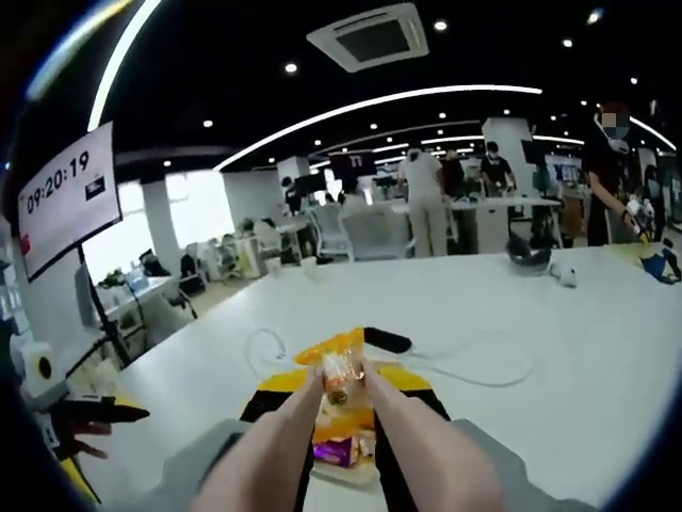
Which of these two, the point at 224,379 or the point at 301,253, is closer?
the point at 224,379

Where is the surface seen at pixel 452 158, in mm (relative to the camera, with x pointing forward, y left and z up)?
(3124, -1760, 1735)

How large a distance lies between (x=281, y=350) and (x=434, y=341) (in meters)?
0.32

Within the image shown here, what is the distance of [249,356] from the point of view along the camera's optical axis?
44.3cm

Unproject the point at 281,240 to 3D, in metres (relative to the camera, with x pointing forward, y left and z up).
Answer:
(3.542, 1.022, 0.379)

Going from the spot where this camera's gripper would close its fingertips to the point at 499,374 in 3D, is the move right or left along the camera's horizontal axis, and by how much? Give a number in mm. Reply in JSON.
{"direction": "right", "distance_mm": 224}

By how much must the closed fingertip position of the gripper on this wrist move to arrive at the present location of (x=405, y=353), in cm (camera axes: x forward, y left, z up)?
(23.9, -9.5, -10.2)

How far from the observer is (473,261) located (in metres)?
0.70

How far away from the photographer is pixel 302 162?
18.077 ft

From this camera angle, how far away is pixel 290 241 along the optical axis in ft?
12.50

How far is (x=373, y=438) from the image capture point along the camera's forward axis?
0.671 ft

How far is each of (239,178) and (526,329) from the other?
6348mm

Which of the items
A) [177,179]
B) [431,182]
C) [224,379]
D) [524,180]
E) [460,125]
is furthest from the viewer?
[460,125]

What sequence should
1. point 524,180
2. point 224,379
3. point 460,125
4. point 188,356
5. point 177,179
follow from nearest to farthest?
point 224,379
point 188,356
point 524,180
point 177,179
point 460,125

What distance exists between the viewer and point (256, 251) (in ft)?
12.14

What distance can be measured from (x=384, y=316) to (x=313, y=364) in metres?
0.42

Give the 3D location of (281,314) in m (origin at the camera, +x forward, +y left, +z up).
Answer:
(0.627, 0.183, -0.145)

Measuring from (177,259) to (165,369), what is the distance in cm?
468.4

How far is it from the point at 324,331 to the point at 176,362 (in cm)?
41.6

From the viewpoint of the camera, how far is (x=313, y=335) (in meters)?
0.49

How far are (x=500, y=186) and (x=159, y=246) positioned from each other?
6387 millimetres

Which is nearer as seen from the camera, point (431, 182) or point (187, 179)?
point (431, 182)

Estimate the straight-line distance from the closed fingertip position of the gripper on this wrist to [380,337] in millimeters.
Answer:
305

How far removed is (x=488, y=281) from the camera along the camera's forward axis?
546 millimetres

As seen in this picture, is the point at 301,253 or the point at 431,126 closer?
the point at 301,253

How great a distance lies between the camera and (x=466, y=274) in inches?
24.47

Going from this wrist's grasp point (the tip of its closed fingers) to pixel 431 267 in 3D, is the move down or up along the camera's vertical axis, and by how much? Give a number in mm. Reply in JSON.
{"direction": "up", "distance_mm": 44}
